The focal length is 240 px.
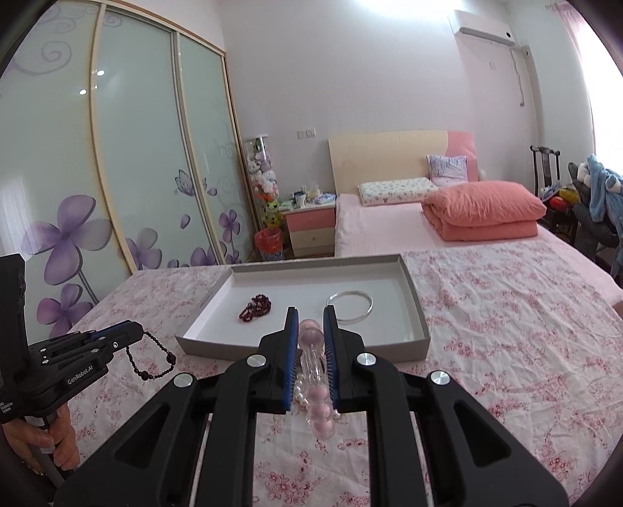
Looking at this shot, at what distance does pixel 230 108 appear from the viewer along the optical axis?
1.986 metres

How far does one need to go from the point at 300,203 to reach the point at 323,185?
0.357m

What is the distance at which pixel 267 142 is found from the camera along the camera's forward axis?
6.980 feet

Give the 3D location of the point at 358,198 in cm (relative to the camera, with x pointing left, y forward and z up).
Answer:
(-40.9, 203.2, 47.2)

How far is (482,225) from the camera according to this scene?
38.94 inches

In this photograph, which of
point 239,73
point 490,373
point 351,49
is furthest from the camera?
point 239,73

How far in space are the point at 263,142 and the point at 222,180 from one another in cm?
54.2

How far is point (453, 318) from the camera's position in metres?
0.274

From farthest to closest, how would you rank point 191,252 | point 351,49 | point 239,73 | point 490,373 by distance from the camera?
point 239,73 > point 351,49 > point 191,252 > point 490,373

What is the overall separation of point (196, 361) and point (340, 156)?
7.021ft

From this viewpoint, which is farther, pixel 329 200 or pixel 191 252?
pixel 329 200

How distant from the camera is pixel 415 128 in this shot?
6.337ft

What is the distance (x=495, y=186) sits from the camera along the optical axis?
3.379 ft

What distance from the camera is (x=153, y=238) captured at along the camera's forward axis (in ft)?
3.708

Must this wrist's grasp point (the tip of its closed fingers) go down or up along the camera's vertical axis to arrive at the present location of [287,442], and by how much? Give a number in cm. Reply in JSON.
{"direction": "down", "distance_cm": 13.9}

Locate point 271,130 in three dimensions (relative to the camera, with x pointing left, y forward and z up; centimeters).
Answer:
(39.2, 212.2, 120.5)

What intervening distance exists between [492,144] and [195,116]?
283.4cm

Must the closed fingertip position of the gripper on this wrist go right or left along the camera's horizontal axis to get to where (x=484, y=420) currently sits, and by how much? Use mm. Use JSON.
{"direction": "right", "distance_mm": 47}

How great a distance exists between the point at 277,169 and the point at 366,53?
1.520 metres

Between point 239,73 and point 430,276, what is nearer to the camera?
point 430,276

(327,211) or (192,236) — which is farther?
(327,211)

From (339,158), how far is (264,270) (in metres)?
1.917

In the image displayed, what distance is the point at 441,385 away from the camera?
0.183ft

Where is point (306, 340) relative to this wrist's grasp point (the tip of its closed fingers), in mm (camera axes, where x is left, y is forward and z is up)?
(3, -14, -7)

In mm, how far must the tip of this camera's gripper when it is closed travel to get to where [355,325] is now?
195

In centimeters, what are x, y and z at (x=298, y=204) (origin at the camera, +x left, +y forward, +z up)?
(11.7, 213.3, 43.1)

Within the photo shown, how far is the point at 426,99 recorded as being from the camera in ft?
5.841
